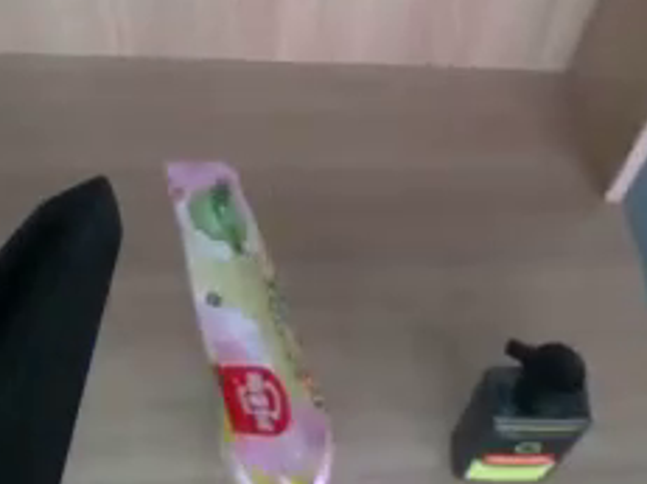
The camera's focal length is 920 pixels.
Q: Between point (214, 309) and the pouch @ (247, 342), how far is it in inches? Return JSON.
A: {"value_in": 0.8}
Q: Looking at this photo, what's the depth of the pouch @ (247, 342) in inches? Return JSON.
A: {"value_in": 16.2}
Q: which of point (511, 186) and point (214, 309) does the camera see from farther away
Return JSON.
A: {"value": "point (511, 186)"}
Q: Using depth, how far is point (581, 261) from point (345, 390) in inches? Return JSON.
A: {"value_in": 7.8}
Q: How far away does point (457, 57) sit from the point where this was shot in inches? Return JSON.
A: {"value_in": 28.2}
